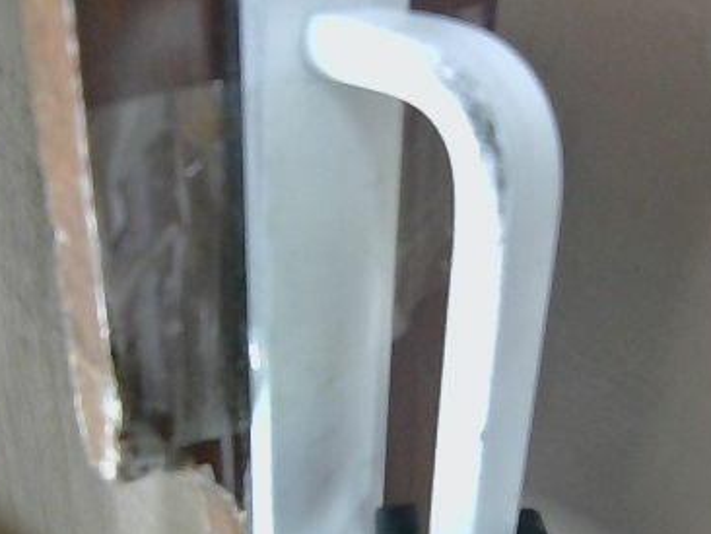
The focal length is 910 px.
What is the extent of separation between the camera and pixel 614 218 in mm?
273

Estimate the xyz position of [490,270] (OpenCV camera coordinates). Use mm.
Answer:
(16, 0, 105)

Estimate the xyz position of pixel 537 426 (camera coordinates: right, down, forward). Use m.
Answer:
(0.064, 0.056, 0.314)

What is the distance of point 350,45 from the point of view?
4.30 inches

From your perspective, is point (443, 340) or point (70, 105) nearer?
point (70, 105)

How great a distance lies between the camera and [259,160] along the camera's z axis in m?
0.12

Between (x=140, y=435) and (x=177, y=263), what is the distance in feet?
0.08

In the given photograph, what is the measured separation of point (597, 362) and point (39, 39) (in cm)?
22.7

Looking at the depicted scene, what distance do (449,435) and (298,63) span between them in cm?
5.0

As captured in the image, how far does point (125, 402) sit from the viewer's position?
11.5 centimetres

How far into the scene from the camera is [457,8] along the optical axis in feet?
0.46

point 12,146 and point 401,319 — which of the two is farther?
point 12,146

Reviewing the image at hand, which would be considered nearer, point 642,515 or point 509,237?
point 509,237

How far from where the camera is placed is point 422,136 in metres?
0.13

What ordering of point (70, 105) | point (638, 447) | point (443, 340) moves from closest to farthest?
point (70, 105) → point (443, 340) → point (638, 447)

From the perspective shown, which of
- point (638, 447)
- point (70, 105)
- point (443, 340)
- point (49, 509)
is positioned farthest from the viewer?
point (49, 509)

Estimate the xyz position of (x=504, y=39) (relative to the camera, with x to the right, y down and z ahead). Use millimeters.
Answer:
(46, -69, 283)

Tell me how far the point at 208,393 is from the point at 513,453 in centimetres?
4.2

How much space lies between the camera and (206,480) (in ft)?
0.42

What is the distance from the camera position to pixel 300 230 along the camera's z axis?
0.401 feet

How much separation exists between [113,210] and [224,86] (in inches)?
0.78

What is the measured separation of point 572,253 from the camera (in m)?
0.29

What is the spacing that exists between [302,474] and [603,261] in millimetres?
169
